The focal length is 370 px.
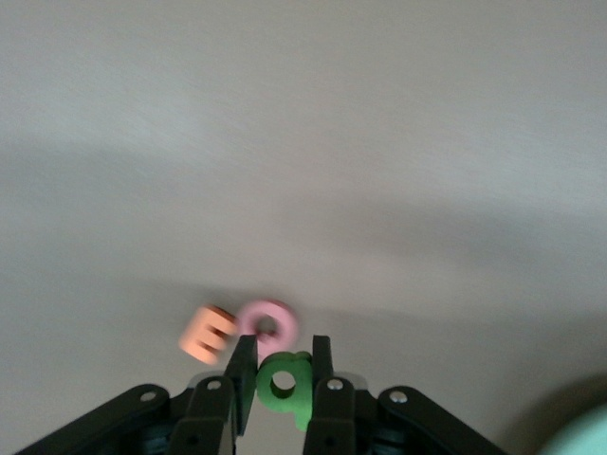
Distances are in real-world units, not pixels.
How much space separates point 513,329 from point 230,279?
0.571 feet

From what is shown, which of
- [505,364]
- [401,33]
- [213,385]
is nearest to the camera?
[213,385]

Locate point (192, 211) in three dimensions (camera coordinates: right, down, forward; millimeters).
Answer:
(-68, -12, 217)

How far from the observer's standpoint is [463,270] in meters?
0.22

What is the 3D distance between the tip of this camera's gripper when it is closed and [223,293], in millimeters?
76

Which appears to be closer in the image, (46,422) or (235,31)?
(235,31)

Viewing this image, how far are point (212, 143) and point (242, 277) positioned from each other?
0.263ft

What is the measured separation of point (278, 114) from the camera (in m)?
0.21

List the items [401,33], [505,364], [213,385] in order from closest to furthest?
[213,385] < [401,33] < [505,364]

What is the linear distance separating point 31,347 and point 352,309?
0.20 metres

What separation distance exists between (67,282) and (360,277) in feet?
0.59

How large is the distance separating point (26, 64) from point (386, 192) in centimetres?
21.8

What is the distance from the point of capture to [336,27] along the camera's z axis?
20.0cm

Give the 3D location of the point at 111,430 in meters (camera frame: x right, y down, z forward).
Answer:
(-0.051, 0.052, 0.095)

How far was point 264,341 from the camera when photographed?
220 millimetres

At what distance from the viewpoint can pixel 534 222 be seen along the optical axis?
21.2cm

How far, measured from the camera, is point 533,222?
212 mm

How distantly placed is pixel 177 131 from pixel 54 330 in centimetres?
14.9

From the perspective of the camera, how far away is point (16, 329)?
0.23m

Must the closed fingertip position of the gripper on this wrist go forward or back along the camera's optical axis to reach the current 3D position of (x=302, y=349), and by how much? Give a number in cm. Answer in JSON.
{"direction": "forward", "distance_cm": 6.3}

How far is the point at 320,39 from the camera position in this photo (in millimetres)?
201

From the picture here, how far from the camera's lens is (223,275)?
0.22 metres

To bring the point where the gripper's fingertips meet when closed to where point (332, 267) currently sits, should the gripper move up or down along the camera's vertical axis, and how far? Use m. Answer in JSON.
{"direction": "up", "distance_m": 0.041}

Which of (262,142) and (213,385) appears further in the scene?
(262,142)

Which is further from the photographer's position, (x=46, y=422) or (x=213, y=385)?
(x=46, y=422)

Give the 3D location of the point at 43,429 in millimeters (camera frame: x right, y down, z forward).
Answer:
(-174, 131, 241)

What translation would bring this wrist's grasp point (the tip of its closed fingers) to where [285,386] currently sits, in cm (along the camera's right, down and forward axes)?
(-0.3, 3.2, 5.8)
